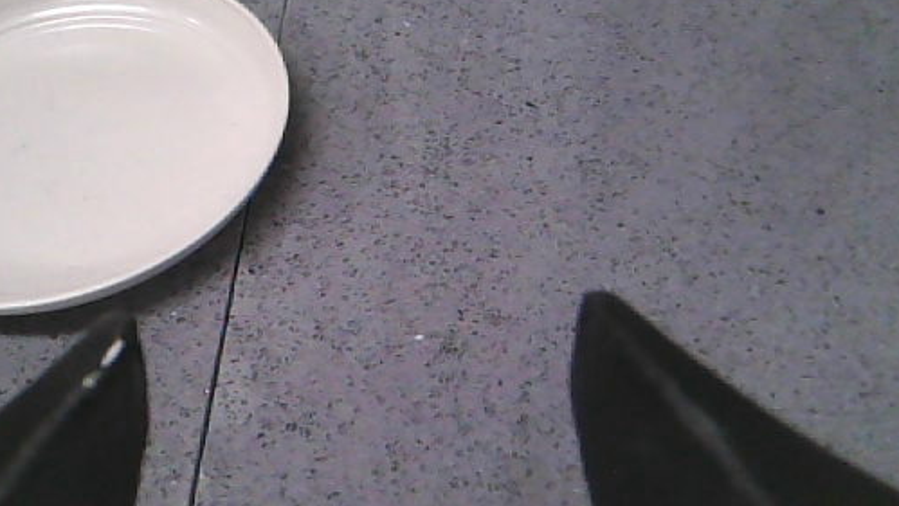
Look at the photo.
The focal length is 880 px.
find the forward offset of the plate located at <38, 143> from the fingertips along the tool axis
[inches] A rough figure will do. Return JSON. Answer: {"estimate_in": 11}
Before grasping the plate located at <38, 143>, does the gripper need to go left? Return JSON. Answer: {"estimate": true}
